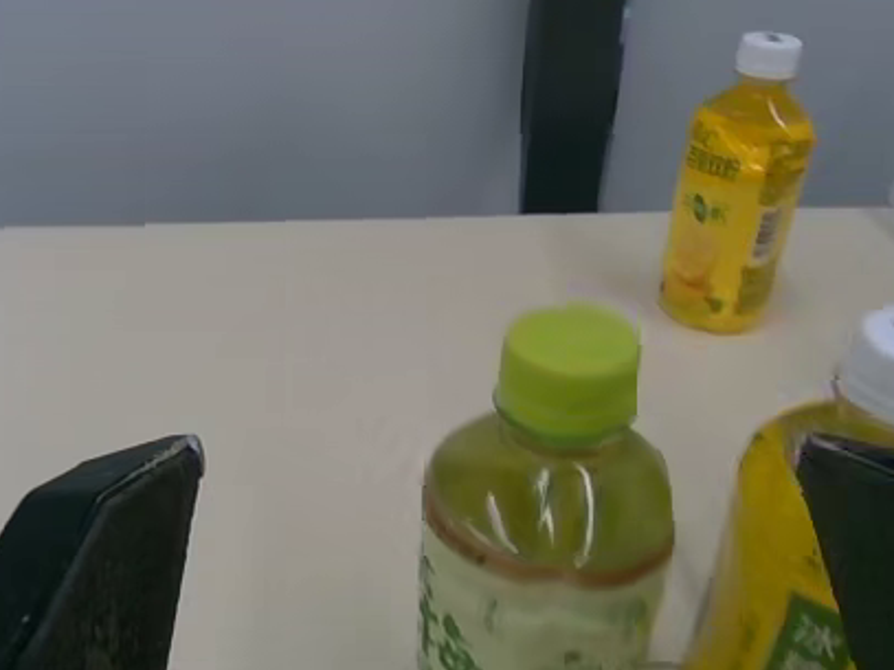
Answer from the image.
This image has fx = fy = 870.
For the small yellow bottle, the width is 0.06 meters.
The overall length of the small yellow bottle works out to 0.16 meters.
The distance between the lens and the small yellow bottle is 0.45 meters.
